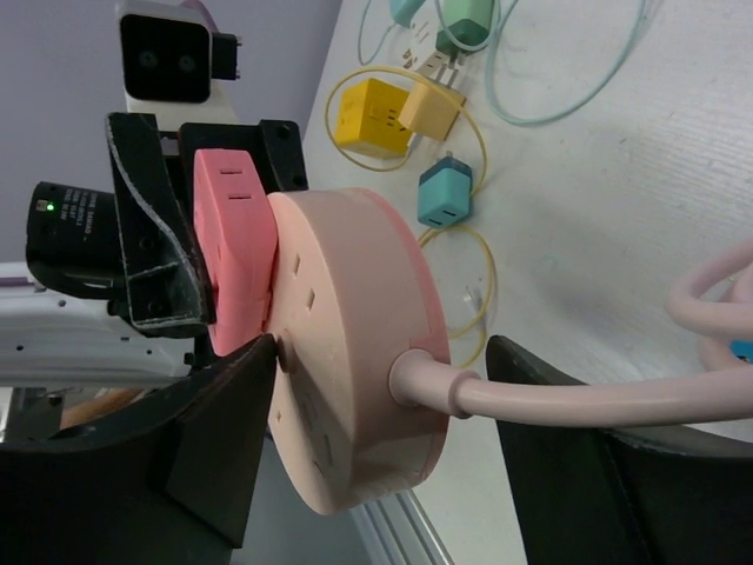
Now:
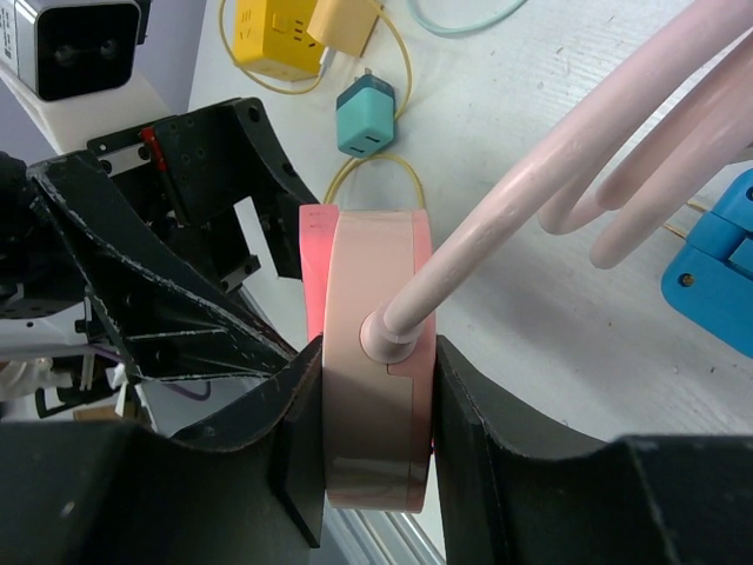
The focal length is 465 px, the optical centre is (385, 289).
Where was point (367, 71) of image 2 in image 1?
[448, 153]
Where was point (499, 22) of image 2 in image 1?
[568, 115]
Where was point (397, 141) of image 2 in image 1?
[471, 216]
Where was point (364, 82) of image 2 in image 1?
[444, 163]
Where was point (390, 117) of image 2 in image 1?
[466, 194]
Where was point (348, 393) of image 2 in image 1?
moved
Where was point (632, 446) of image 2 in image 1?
on the gripper
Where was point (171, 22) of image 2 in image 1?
[285, 108]
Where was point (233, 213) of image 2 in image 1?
hidden
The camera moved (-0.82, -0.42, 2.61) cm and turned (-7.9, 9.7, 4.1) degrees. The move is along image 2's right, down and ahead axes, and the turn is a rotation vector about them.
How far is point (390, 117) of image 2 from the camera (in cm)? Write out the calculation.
Match in image 1: (466, 194)
Lens distortion: small
Without the rotation = (466, 194) rotated by (7.9, -9.7, -4.1) degrees = (379, 124)
Parallax in x = 379 - 390 = -11 px
Pixels from centre = 379 - 385 = -6 px
Depth = (focal length × move right - pixels from centre × move ahead) / parallax = (465 × (-0.82) - (-6) × 2.61) / (-11) = (-381.3 - (-15.66)) / (-11) = -365.64 / (-11) = 33.2 cm
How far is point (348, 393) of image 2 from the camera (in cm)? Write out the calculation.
Match in image 1: it moved, so can't triangulate
Estimated depth ≈ 11.4 cm
